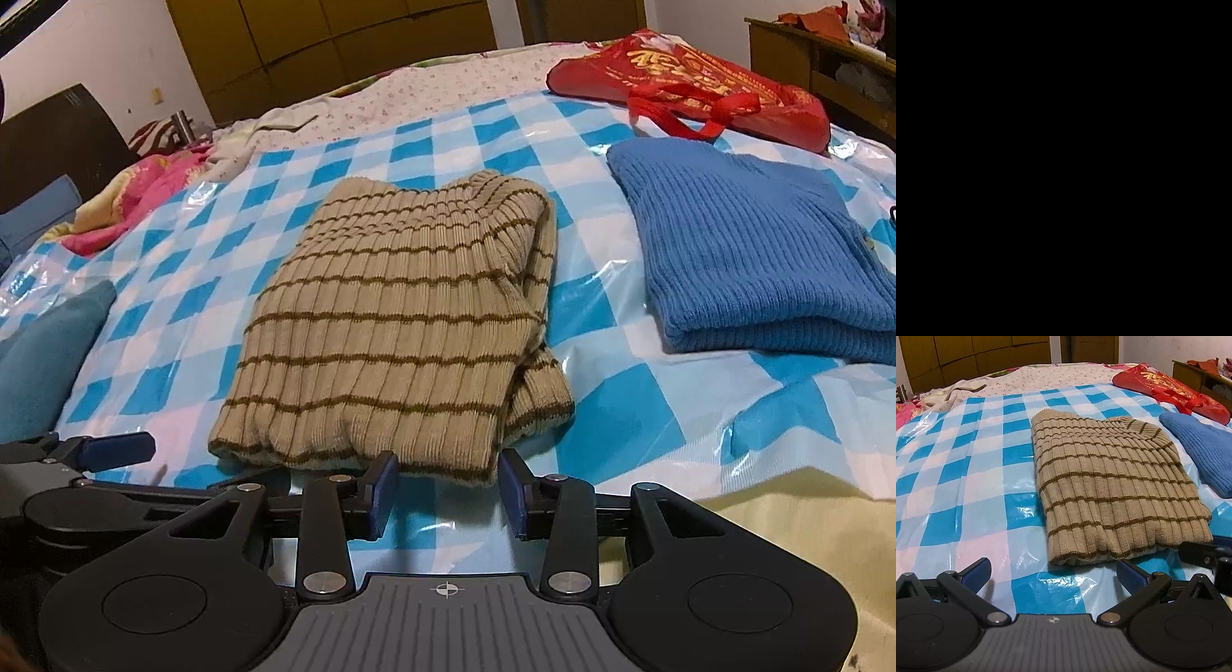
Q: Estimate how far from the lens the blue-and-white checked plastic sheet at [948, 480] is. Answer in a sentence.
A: In this image, the depth of the blue-and-white checked plastic sheet at [948, 480] is roughly 250 millimetres.
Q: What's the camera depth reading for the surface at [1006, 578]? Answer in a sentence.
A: From where the picture was taken, the surface at [1006, 578] is about 153 millimetres away.
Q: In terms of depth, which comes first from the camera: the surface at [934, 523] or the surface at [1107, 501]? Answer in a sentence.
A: Looking at the surface at [934, 523] and the surface at [1107, 501], the camera sits closer to the surface at [1107, 501].
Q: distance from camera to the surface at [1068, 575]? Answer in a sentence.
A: The depth of the surface at [1068, 575] is 153 millimetres.
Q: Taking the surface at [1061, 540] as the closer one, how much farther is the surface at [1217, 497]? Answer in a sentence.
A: The extra depth of the surface at [1217, 497] over the surface at [1061, 540] is 51 millimetres.
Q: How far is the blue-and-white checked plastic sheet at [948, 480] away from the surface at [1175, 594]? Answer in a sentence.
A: The real-world distance between the blue-and-white checked plastic sheet at [948, 480] and the surface at [1175, 594] is approximately 299 millimetres.
